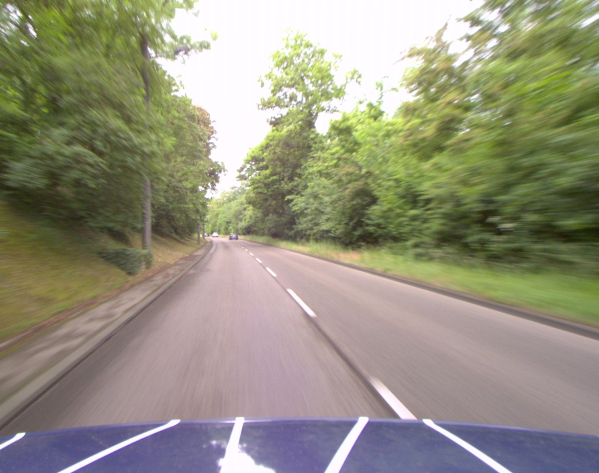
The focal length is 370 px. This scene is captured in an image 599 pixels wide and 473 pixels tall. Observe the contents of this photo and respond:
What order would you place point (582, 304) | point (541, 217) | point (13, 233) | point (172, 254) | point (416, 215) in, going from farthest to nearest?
point (172, 254)
point (416, 215)
point (541, 217)
point (13, 233)
point (582, 304)

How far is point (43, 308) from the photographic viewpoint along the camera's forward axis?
19.9 ft

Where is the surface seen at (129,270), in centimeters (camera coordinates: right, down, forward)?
(-545, 107, 1083)

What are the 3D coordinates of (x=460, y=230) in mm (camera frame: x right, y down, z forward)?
(4336, -161, 11194)

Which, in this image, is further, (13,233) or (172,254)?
(172,254)

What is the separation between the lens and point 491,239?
9949 mm

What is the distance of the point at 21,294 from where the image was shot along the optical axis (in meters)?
6.06

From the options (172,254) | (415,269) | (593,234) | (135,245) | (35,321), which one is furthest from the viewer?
(172,254)

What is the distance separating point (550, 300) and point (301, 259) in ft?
49.5

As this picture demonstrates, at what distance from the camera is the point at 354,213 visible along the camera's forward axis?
735 inches

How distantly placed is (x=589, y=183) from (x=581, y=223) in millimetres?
870

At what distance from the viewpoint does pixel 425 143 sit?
1568cm

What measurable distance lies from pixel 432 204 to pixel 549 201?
5040mm

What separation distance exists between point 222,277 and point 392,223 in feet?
22.9

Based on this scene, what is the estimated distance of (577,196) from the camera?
7.35 m

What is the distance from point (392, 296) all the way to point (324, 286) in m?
2.26

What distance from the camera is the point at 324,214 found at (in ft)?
78.8

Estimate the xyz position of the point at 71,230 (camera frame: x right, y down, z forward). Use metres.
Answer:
(-7.86, -0.20, 11.40)

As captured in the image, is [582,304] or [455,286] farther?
[455,286]

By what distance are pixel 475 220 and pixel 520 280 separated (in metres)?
1.84

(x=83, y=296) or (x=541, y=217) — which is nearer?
(x=83, y=296)

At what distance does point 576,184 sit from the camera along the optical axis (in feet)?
26.4

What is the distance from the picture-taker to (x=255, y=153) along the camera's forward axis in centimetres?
3928
